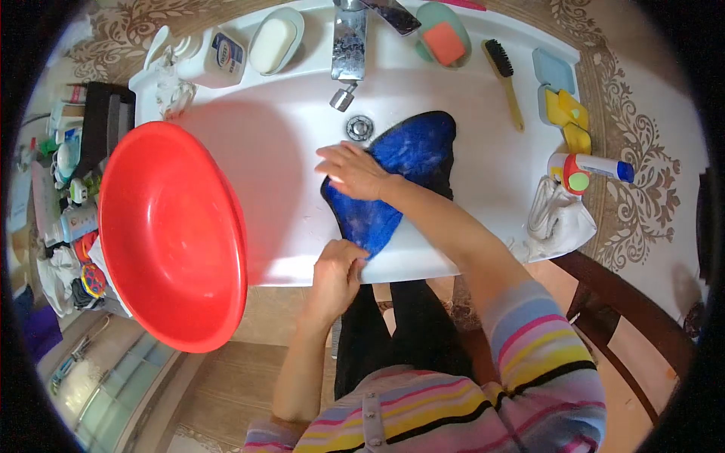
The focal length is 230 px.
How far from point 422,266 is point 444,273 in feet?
0.14

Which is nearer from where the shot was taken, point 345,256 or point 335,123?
point 345,256

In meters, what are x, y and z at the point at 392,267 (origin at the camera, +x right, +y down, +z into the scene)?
(0.052, 0.069, 0.390)

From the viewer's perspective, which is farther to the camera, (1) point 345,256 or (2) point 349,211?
(2) point 349,211

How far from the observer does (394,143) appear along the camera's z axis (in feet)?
1.57

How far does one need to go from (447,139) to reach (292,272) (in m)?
0.42

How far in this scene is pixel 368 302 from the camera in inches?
32.60

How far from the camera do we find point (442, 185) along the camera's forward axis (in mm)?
463

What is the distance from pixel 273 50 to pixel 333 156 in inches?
9.75

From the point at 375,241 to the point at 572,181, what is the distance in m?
0.39

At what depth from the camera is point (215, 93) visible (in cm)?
30.9

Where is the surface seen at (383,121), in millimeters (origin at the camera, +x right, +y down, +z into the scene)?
(49, -230, 473)

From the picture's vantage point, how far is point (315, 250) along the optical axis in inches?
16.41

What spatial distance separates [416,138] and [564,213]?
34.0cm

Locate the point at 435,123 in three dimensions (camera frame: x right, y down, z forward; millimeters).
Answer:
(162, -225, 455)

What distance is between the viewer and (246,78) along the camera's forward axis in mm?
311

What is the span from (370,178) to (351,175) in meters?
0.04

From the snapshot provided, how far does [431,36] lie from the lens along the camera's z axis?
0.798ft

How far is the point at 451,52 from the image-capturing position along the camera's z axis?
0.26 m

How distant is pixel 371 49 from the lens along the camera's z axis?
0.31 m
